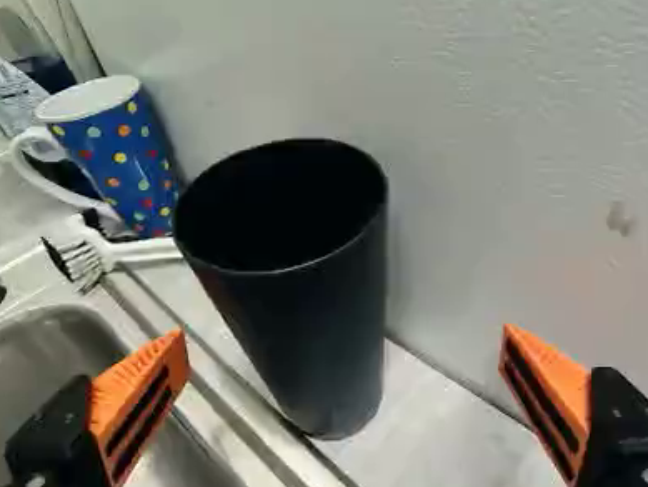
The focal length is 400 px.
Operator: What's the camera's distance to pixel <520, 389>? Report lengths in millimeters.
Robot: ~157 millimeters
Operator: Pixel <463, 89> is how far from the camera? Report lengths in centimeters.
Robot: ~15 centimeters
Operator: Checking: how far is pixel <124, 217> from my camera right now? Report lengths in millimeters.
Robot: ~406 millimeters
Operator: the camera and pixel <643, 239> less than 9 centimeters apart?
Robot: no
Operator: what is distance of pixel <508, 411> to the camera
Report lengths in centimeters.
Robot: ~24 centimeters
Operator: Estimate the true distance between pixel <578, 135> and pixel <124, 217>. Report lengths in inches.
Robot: ~16 inches
